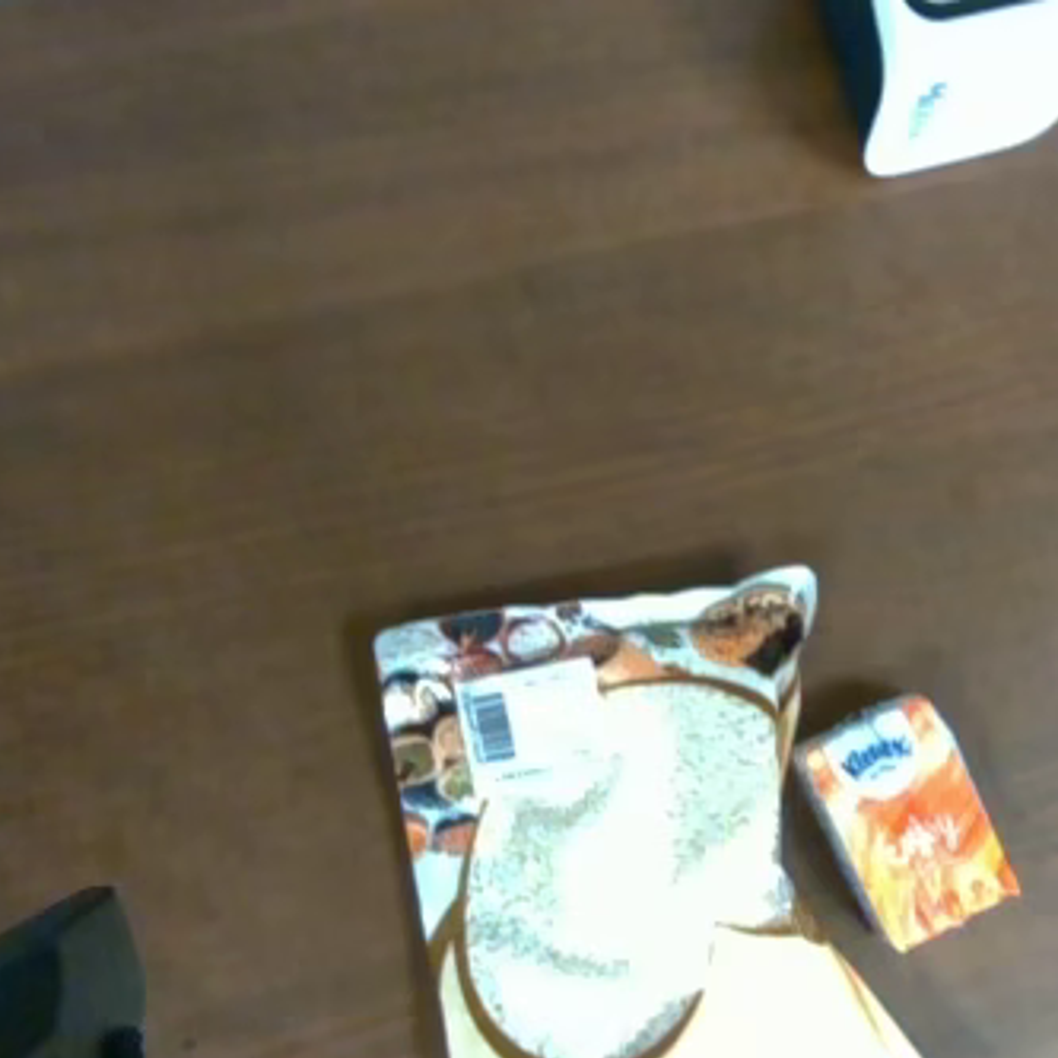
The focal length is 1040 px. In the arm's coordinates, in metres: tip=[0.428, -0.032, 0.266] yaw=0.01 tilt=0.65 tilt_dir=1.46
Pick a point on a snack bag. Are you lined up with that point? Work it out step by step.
Snack bag: pixel (665, 1018)
Going straight down, the gripper lands at: (580, 819)
Gap right in the picture ≈ 0.029 m
Gap up in the picture ≈ -0.064 m
Picture right, in the arm's axes = (cos(yaw), sin(yaw)) = (cos(0.01), sin(0.01)) = (1.000, 0.010)
Picture up, in the arm's axes = (-sin(yaw), cos(yaw)) = (-0.010, 1.000)
Move = gap right × picture right + gap up × picture up = 0.029 × (1.000, 0.010) + (-0.064) × (-0.010, 1.000) = (0.030, -0.064) m
Goal = tip + move = (0.428, -0.032) + (0.030, -0.064) = (0.458, -0.096) m
Distance to move = √(0.030² + (-0.064)²) = 0.071 m
Lined up (within 0.02 m)? 0.071 ≥ 0.02, so no
